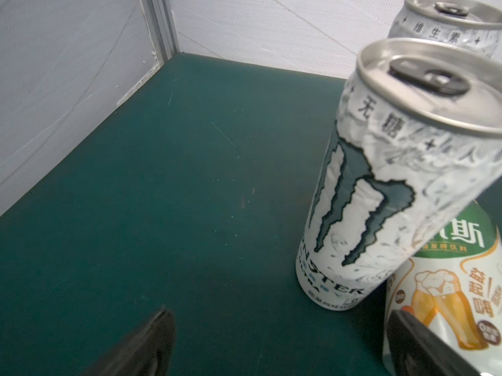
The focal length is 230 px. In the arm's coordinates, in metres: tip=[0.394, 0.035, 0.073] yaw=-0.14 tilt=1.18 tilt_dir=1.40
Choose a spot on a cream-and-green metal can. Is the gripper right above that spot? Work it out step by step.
Cream-and-green metal can: pixel (452, 284)
Where the gripper would land: (274, 349)
Offset right in the image ≈ 0.090 m
Offset up in the image ≈ 0.021 m
Image right, in the arm's axes = (cos(yaw), sin(yaw)) = (cos(-0.14), sin(-0.14)) = (0.990, -0.140)
Image up, in the arm's axes = (-sin(yaw), cos(yaw)) = (0.140, 0.990)
Move = offset right × image right + offset up × image up = 0.090 × (0.990, -0.140) + 0.021 × (0.140, 0.990) = (0.092, 0.008) m
Goal = tip + move = (0.394, 0.035) + (0.092, 0.008) = (0.486, 0.043) m
Length of the move = √(0.092² + 0.008²) = 0.092 m
Lined up (within 0.02 m)? 0.092 ≥ 0.02, so no
